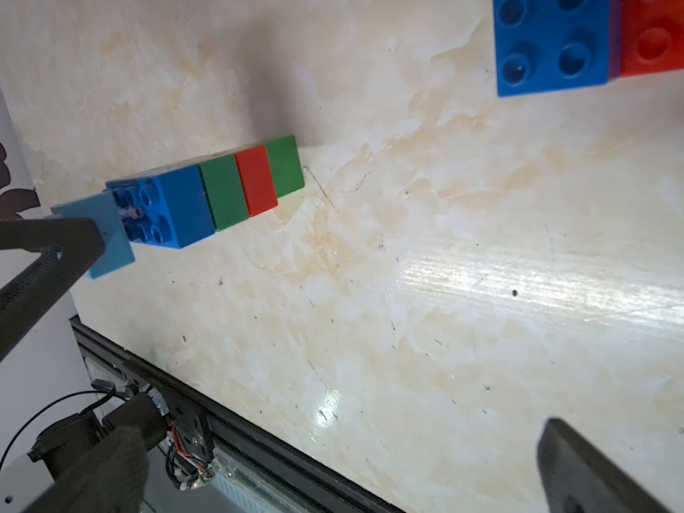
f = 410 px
To spot the dark blue square brick at column 553, row 28 near the beginning of an edge-to-edge sweep of the photo, should the sweep begin at the right or left edge?
Answer:
right
Dragging the dark blue square brick at column 553, row 28 to the left in the image: away from the centre or toward the centre?
Answer:
toward the centre
